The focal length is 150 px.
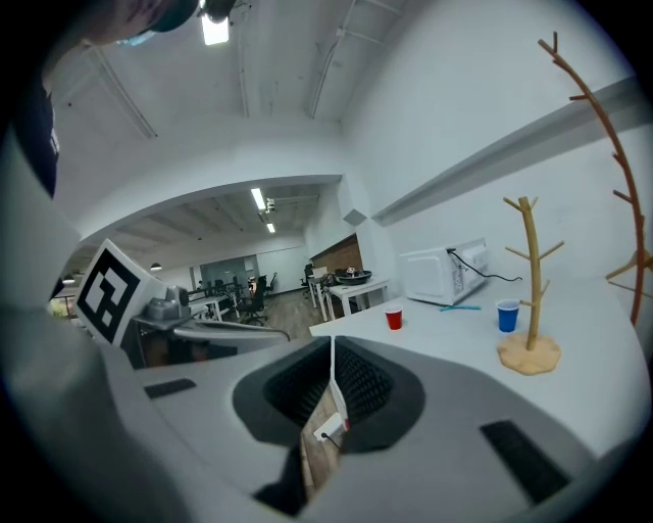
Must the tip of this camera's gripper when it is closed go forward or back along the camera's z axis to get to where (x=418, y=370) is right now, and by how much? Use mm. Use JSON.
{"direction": "back", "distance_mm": 46}

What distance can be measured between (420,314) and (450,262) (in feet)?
0.816

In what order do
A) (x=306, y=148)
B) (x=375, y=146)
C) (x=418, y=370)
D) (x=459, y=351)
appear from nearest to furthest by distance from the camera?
(x=418, y=370) < (x=459, y=351) < (x=375, y=146) < (x=306, y=148)

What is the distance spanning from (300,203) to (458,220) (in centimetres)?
432.2

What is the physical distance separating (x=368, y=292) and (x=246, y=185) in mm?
2082

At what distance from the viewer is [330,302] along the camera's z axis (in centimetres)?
201.1

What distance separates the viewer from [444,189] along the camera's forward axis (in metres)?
0.981

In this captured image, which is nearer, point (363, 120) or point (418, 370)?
point (418, 370)

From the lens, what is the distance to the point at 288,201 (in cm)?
401.2

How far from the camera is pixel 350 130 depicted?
1.726 meters

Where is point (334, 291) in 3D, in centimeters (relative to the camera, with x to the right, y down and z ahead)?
(1.1, 32.1, 156.2)

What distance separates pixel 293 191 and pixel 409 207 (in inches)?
126.35

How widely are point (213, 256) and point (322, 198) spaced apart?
183.03 inches

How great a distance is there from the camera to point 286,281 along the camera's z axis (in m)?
5.531

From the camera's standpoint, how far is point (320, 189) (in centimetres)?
360.2

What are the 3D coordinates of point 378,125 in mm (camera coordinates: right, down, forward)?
(460, -1389, 1249)

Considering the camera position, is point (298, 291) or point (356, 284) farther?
point (298, 291)

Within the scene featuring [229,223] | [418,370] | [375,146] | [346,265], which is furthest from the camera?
[229,223]

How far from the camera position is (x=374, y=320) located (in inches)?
25.53

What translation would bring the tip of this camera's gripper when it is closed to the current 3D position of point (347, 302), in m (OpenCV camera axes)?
(0.140, 0.342, 1.295)

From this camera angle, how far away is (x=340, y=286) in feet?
5.386

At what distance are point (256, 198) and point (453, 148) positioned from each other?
3.670m

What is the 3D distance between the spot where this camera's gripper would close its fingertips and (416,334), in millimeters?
483

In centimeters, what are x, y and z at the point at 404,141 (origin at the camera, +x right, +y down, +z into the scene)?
(60.1, -100.2, 104.0)

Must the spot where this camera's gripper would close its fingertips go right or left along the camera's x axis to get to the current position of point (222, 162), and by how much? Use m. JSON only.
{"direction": "left", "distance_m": 1.276}

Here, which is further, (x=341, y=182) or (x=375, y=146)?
(x=341, y=182)

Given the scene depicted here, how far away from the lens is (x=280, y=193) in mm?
3652
